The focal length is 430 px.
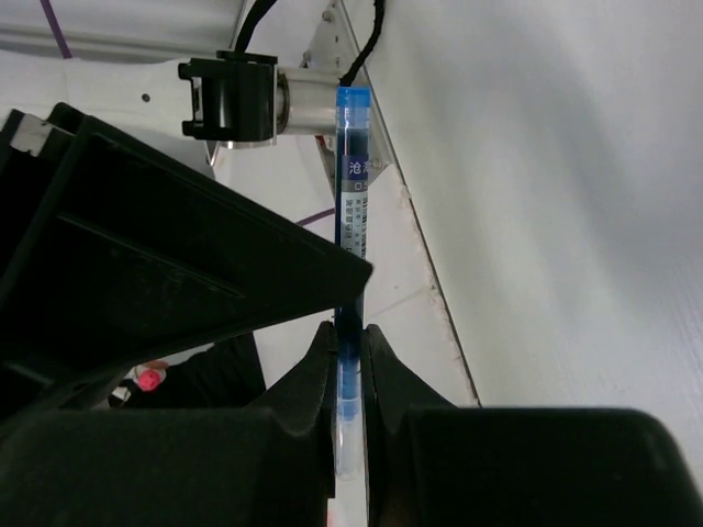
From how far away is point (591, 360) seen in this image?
275mm

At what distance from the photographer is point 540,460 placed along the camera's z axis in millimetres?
31

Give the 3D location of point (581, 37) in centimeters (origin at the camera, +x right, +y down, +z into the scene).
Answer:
(13.0, -13.6, 25.0)

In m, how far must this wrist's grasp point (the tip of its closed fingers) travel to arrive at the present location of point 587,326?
0.195

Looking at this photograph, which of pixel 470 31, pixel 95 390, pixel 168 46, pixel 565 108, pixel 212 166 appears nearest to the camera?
pixel 95 390

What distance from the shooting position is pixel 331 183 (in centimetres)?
52.9

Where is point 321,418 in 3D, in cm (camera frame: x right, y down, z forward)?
(-0.7, 2.6, 7.6)

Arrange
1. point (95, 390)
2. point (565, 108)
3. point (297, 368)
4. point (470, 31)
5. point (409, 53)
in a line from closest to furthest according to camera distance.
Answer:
point (297, 368)
point (95, 390)
point (565, 108)
point (470, 31)
point (409, 53)

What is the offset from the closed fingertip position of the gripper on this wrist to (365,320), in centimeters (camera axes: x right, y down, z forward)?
(0.9, 3.8, 35.4)

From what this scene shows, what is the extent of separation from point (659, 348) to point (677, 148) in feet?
0.355

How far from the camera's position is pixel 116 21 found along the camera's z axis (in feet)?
2.181

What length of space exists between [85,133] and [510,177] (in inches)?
10.74

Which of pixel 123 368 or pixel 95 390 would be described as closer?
pixel 123 368

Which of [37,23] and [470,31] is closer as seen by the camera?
[470,31]

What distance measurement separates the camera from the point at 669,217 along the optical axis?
8.88 inches

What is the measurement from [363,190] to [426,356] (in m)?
0.313

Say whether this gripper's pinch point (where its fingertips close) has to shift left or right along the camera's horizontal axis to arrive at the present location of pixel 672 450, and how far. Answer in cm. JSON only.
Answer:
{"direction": "right", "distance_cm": 2.6}

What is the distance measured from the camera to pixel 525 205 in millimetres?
301

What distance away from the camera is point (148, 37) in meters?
0.704

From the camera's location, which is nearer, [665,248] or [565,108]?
[665,248]

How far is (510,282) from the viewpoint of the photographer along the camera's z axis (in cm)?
32.2

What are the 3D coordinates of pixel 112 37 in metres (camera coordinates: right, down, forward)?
(-0.397, -0.372, 0.686)

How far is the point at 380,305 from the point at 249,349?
1.927 feet

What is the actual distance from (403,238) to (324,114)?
0.151m

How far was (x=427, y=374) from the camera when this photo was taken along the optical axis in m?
0.416

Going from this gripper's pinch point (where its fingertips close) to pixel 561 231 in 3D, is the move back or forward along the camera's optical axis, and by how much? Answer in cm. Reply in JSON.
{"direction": "forward", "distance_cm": 13.1}

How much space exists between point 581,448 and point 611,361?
0.274 m
